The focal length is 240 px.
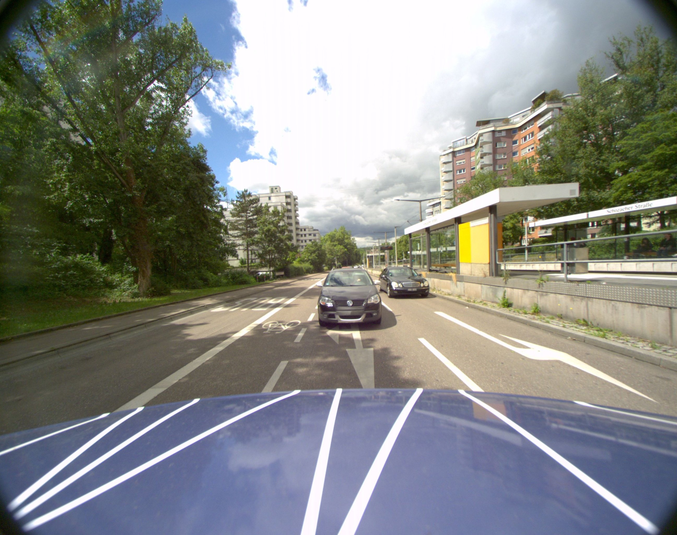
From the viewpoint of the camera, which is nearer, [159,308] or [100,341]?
[100,341]

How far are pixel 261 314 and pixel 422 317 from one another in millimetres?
5602

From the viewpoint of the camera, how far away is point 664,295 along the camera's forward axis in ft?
13.6

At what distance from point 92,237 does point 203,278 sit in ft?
25.5

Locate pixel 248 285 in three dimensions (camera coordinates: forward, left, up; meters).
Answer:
(20.37, 7.80, -1.34)

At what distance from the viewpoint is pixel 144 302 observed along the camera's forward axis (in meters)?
11.3

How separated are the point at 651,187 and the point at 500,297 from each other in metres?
30.5

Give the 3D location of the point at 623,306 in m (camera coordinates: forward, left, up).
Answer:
(4.07, -4.86, -0.61)

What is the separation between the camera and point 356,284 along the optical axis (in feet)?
25.1

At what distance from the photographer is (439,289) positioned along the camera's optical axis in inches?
473

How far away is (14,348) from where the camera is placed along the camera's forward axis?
526 cm

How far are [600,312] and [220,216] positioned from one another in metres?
27.7

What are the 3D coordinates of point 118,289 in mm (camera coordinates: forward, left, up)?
(12965, 12041, -1055)

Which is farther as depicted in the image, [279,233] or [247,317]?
[279,233]

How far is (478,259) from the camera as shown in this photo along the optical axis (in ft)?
27.9

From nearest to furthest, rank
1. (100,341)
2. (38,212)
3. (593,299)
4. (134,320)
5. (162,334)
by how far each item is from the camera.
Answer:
1. (593,299)
2. (100,341)
3. (162,334)
4. (134,320)
5. (38,212)

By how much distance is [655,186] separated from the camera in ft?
74.5

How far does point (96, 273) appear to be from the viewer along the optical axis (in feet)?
42.5

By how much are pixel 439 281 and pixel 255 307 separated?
890 centimetres

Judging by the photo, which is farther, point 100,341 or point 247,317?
point 247,317

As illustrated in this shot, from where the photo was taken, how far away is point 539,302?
19.3ft

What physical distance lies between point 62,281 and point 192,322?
9353mm

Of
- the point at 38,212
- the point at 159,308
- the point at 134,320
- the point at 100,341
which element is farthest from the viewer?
the point at 38,212
